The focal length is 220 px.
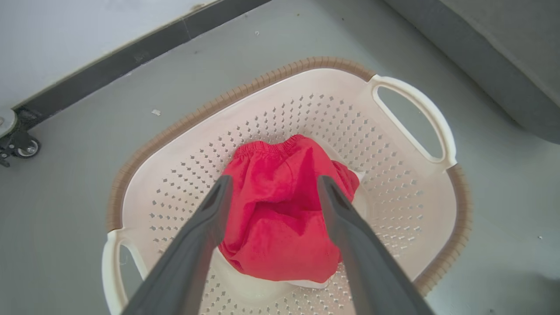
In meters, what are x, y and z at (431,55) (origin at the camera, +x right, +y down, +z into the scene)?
(0.324, -0.206, 0.452)

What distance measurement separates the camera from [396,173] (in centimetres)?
24.7

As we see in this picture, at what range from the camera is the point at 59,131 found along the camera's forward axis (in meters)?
0.374

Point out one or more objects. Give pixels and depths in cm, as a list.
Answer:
- black baseboard (131,48): 38.3 cm

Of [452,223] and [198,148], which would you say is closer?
[452,223]

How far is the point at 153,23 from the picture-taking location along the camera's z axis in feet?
1.222

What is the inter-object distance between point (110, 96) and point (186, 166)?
11.14 inches

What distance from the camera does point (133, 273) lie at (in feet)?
0.983

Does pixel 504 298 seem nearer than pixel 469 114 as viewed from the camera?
Yes

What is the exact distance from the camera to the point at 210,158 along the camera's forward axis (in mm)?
278

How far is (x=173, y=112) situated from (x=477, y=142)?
56.6 cm

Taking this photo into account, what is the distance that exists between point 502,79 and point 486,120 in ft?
0.426

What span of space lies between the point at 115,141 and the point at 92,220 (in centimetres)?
13.5

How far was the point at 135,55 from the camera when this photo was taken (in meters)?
0.397

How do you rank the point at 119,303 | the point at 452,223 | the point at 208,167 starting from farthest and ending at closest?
1. the point at 208,167
2. the point at 452,223
3. the point at 119,303

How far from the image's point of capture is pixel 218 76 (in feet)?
1.383

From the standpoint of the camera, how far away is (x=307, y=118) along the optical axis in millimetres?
302

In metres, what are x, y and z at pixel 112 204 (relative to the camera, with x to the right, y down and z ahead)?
(-0.151, 0.048, 0.189)
